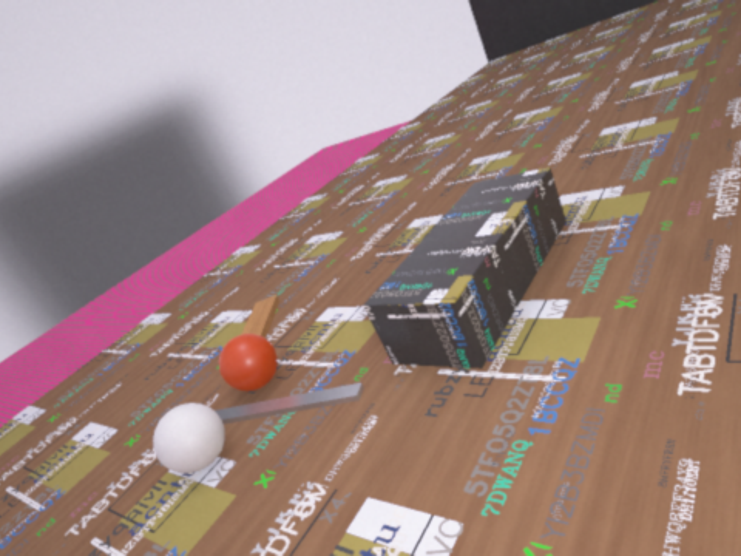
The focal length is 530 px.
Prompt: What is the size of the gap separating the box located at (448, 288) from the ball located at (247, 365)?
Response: Roughly 0.124 m

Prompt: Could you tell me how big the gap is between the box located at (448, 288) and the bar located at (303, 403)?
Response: Roughly 0.033 m

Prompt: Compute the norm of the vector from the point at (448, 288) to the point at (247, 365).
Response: Roughly 0.215 m

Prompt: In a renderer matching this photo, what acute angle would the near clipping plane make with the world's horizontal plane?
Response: Roughly 68 deg

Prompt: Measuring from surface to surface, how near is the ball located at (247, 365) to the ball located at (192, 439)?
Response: Roughly 0.043 m

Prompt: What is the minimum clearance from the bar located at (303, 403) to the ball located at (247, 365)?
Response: Roughly 0.015 m

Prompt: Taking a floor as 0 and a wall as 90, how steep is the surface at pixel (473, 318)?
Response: Roughly 90 deg

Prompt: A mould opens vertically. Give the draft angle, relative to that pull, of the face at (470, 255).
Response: Roughly 90 deg

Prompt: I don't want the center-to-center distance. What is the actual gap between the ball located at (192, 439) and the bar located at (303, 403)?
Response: Roughly 0.022 m

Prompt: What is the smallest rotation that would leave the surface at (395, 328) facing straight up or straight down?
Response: Roughly 90 deg

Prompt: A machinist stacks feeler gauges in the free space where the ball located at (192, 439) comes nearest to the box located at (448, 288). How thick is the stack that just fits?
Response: Roughly 0.153 m

